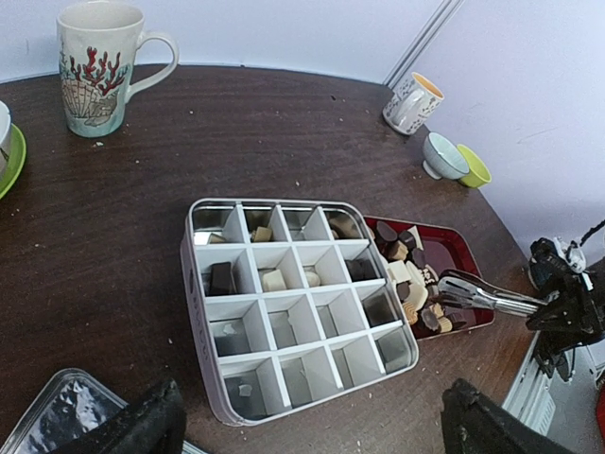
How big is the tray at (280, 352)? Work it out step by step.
Real size ≈ 18.8 cm
Edge pixels: (257, 199), (322, 401)
Size in the image = √((322 − 257)² + (401 − 199)²) = 212 px
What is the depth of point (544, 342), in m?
0.474
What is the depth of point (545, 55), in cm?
52.8
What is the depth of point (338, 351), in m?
0.300
